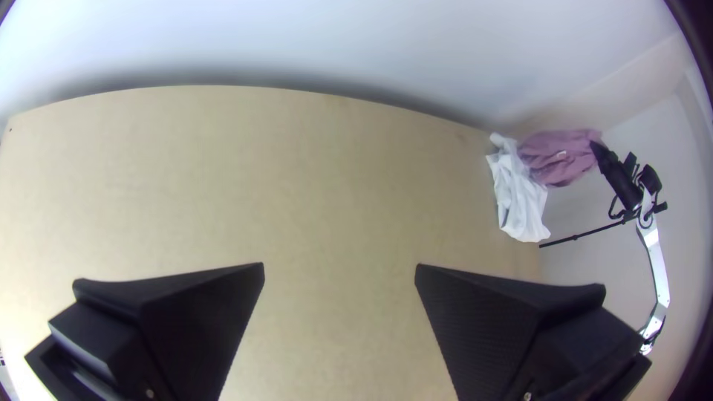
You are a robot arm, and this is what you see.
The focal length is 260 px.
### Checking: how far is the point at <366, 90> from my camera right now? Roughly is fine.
0.54 m.

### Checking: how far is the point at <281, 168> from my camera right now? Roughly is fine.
0.30 m.

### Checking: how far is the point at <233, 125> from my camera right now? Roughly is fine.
0.29 m.

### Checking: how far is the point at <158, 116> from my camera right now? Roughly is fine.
0.25 m.

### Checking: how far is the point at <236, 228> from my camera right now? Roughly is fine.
0.26 m.

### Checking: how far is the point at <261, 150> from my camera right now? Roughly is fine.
0.30 m.

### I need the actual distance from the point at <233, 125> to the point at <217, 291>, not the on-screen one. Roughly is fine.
0.27 m.

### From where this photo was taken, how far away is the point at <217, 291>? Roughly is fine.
0.07 m.

